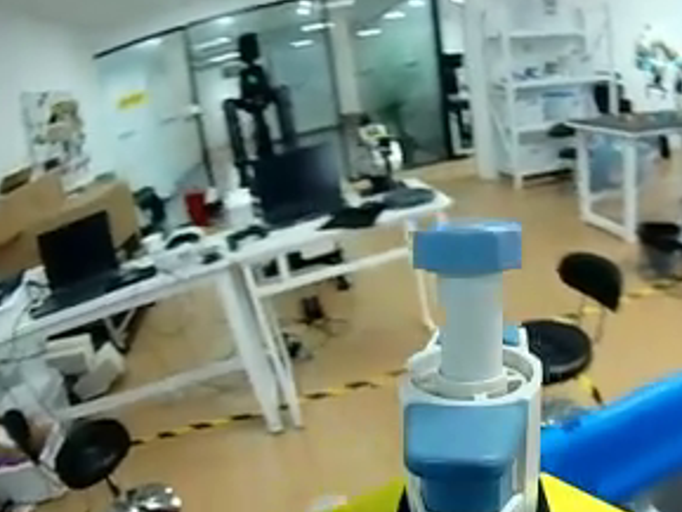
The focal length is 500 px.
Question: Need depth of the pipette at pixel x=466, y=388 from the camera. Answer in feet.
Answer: I'd say 0.3 ft.

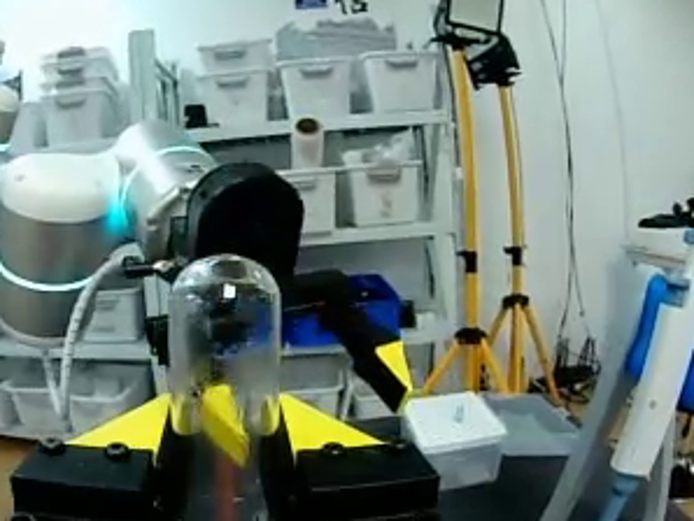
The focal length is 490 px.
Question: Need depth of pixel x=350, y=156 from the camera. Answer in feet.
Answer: I'd say 5.8 ft.

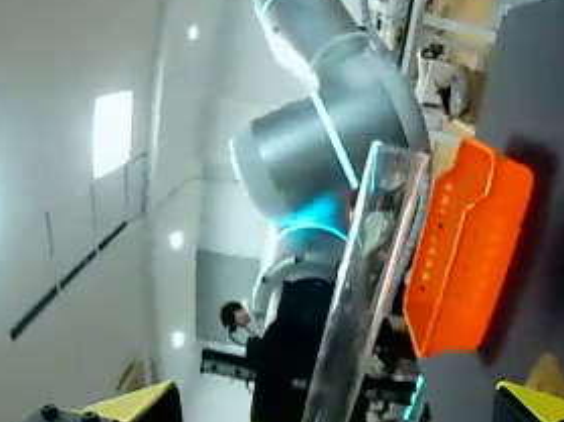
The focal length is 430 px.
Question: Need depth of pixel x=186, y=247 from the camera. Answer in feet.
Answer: I'd say 18.1 ft.

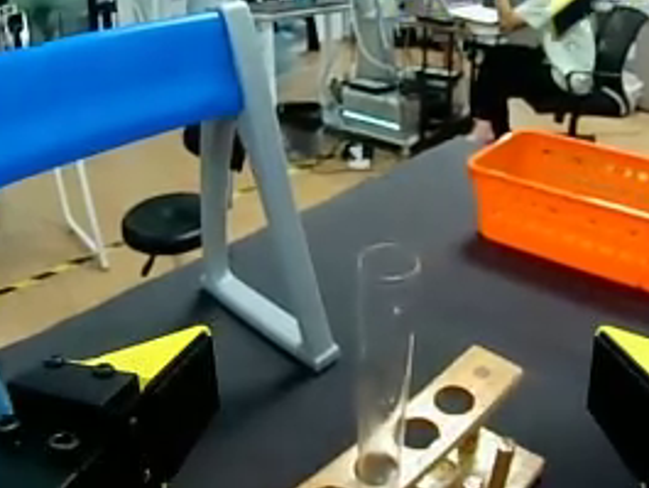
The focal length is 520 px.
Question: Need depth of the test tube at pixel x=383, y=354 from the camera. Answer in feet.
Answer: I'd say 0.6 ft.

